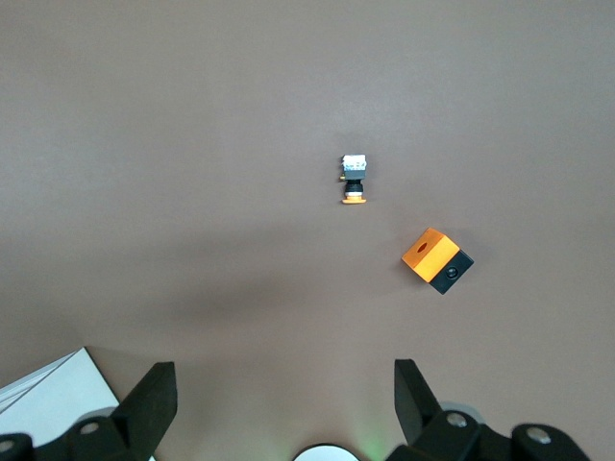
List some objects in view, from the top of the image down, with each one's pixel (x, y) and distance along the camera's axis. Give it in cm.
- small toy figure: [354, 166], 58.6 cm
- orange and black block: [433, 256], 56.5 cm
- white paper stack: [44, 403], 54.1 cm

